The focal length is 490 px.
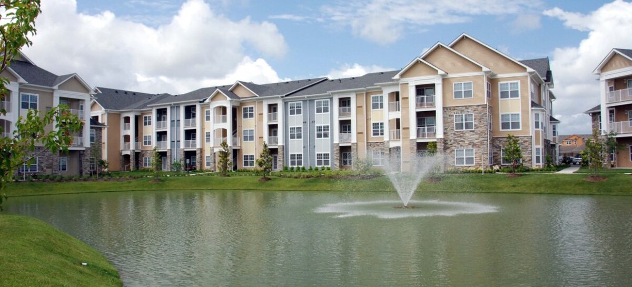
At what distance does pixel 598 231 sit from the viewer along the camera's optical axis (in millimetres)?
16734

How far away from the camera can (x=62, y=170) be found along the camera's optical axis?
4897 centimetres

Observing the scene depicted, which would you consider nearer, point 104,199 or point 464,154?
point 104,199

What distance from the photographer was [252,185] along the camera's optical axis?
135ft

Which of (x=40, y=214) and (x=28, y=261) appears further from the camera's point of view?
(x=40, y=214)

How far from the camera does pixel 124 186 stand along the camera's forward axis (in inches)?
1665

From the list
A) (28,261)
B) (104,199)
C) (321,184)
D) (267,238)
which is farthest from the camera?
(321,184)

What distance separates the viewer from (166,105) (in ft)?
199

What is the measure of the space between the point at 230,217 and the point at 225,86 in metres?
40.2

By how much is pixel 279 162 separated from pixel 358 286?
4359 cm

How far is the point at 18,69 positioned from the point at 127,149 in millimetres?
20770

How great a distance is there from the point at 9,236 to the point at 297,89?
147ft

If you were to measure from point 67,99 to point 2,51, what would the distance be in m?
45.6

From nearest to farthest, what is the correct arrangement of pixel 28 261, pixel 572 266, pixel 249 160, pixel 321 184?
pixel 28 261, pixel 572 266, pixel 321 184, pixel 249 160

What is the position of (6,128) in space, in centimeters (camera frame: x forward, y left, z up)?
(4475, 2816, 139)

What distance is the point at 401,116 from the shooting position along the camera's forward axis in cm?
4562

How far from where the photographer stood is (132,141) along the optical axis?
2512 inches

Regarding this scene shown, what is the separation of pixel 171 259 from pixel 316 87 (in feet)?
139

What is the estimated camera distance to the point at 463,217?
20750mm

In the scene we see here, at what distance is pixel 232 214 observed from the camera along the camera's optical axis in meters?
23.7

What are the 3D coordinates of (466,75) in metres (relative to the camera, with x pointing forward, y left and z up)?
(43.16, -13.17, 5.95)

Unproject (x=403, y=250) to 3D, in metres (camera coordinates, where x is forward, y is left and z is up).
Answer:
(14.55, -2.57, -3.16)

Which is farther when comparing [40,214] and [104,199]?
[104,199]
